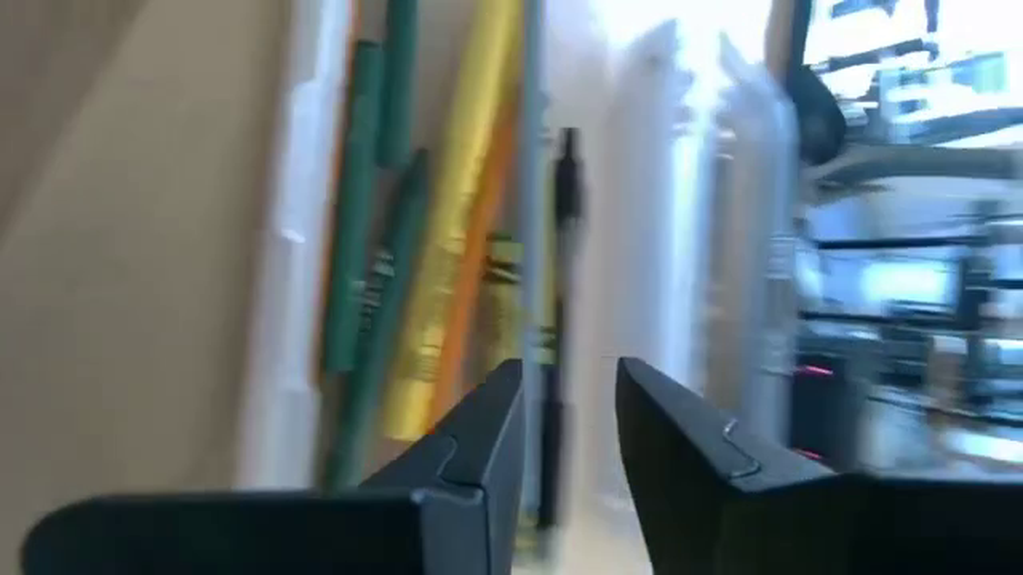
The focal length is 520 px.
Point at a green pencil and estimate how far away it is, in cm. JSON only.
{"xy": [357, 181], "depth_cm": 11.6}
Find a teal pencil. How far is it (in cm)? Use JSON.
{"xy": [403, 237], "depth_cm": 12.6}
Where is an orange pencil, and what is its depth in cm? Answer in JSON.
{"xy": [499, 158], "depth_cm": 14.5}
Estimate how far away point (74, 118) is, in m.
0.09
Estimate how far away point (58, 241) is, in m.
0.08
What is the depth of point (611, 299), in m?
0.20
